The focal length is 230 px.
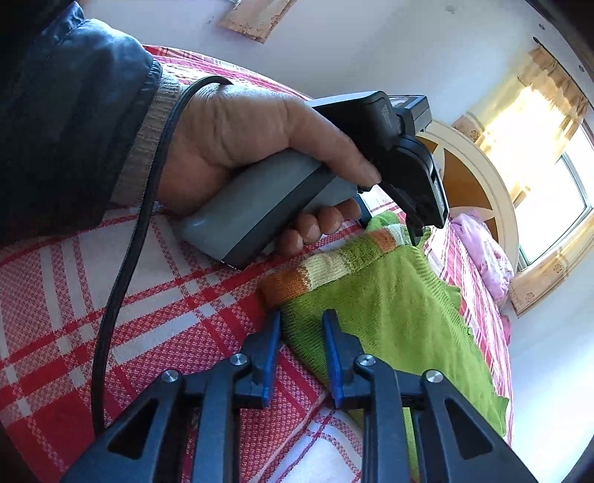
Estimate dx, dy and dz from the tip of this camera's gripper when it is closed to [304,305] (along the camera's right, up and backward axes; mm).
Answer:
(2, 10, 8)

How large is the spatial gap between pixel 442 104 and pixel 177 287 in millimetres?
2032

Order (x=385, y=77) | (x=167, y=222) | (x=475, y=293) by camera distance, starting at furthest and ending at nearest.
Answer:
(x=385, y=77) > (x=475, y=293) > (x=167, y=222)

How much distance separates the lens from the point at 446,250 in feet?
1.77

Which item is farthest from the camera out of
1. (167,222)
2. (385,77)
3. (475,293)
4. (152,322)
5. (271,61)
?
(385,77)

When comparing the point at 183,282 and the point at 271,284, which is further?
the point at 271,284

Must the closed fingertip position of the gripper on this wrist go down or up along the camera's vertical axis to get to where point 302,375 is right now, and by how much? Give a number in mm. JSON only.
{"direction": "down", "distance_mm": 25}

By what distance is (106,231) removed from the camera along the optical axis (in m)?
0.08

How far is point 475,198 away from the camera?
1268 millimetres

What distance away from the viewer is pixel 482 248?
40.11 inches

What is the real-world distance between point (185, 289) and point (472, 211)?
183.3 cm

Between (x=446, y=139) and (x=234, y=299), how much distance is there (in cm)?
184.6

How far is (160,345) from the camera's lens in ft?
0.25

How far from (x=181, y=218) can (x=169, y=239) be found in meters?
0.01

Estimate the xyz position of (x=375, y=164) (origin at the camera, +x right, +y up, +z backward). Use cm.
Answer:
(4.3, 5.1, -11.7)

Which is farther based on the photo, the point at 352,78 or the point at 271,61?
the point at 352,78

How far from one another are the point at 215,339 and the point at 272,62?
5.582 feet

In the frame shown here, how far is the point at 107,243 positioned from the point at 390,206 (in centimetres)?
39.3

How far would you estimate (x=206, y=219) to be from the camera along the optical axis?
3.87 inches

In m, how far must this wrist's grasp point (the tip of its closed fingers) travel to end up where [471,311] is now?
0.47

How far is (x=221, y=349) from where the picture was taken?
0.09m

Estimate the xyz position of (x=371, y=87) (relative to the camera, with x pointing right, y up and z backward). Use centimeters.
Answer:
(60.9, 143.9, -149.2)

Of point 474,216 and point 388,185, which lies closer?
point 388,185

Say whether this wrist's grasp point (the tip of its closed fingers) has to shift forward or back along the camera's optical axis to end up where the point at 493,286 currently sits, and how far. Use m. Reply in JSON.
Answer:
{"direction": "forward", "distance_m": 0.826}

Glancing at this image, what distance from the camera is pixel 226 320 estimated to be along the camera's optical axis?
101 millimetres

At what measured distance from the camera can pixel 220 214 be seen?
0.322 ft

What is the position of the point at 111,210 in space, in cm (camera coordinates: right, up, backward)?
(-10.0, 2.4, -8.9)
